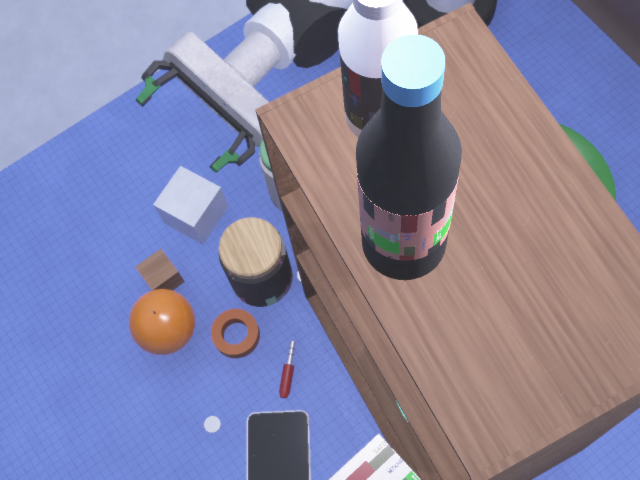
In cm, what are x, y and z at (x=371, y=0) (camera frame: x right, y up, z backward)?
(3.0, 14.2, -53.7)

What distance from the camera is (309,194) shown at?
661mm

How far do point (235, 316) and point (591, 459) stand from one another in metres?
0.443

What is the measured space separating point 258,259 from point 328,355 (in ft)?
0.518

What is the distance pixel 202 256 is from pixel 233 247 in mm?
132

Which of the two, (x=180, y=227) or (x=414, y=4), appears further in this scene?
(x=414, y=4)

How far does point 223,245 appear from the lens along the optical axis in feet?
3.368

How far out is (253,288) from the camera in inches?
41.12

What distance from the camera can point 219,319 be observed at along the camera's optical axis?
3.591ft

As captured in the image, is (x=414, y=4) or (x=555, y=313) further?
(x=414, y=4)

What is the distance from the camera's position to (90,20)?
2.023 metres

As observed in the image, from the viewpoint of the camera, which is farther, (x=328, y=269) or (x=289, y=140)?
(x=328, y=269)

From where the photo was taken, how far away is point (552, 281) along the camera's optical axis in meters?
0.625

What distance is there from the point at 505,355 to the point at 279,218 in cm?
58.8

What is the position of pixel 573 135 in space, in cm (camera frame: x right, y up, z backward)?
(32.1, 13.2, -114.8)

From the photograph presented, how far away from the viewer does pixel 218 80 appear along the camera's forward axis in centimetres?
109.0

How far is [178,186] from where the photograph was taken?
1118 millimetres
